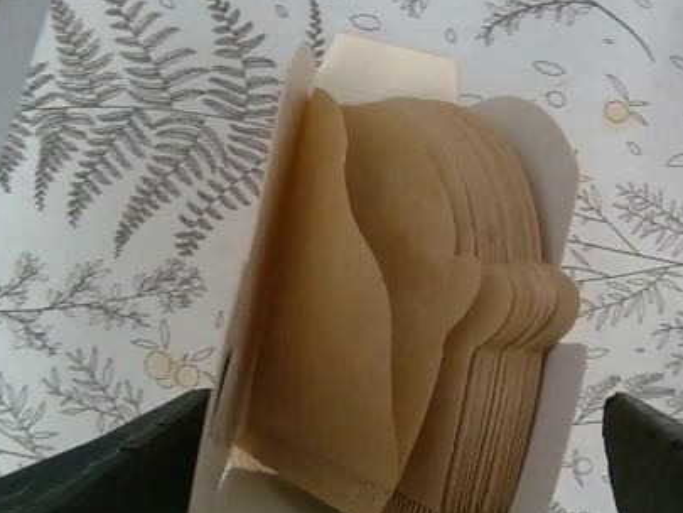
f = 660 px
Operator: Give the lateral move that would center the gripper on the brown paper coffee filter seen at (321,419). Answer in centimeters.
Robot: 1.6cm left
